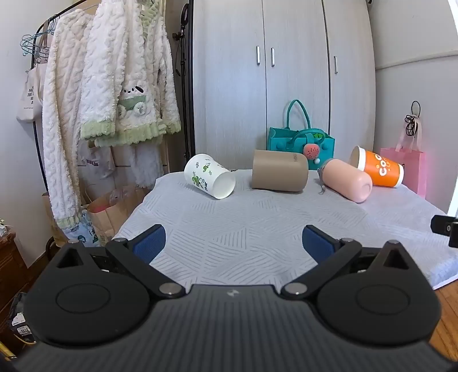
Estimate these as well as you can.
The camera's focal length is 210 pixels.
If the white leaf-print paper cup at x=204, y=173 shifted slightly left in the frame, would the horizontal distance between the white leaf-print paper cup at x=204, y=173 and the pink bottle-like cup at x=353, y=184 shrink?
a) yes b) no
b) no

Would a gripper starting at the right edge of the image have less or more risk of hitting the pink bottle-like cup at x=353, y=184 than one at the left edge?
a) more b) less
a) more

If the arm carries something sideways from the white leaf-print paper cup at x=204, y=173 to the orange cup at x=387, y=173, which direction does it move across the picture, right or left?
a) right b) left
a) right

